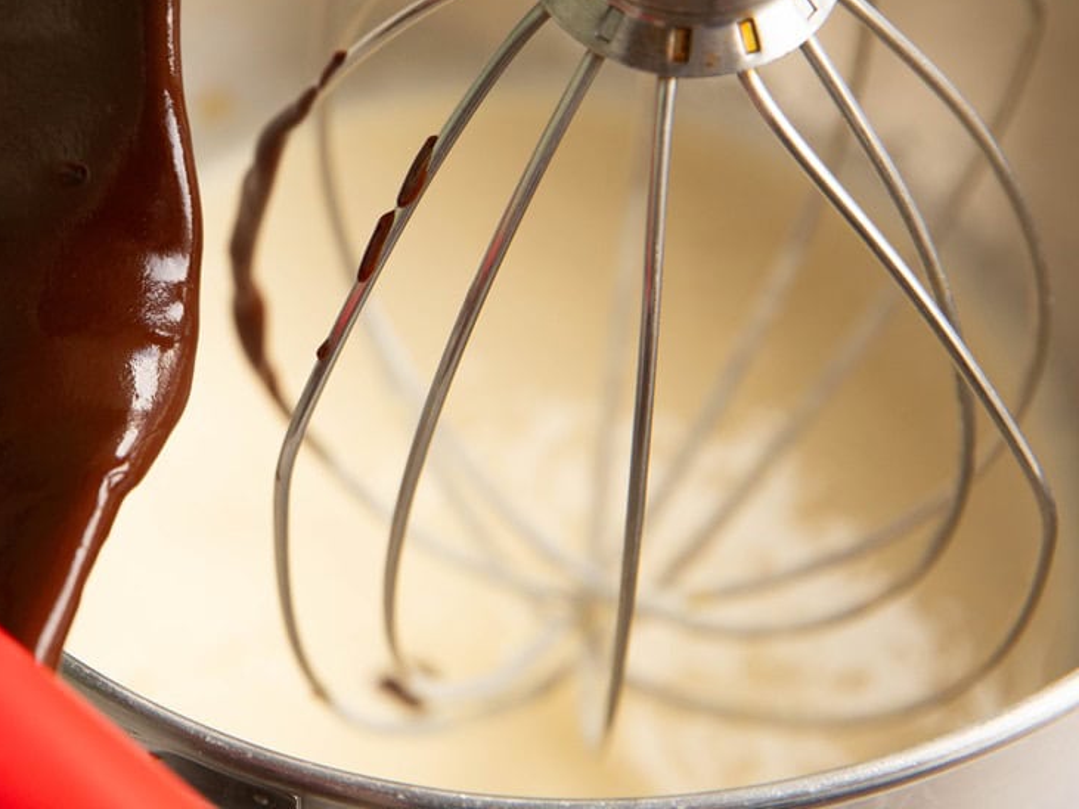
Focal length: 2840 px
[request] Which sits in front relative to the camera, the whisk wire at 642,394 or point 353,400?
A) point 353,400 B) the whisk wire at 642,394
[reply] B
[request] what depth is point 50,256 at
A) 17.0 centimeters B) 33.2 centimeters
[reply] B
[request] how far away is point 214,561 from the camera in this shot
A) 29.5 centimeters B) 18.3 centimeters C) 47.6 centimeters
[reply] C
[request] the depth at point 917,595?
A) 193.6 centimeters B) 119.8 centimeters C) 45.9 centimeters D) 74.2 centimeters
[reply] C
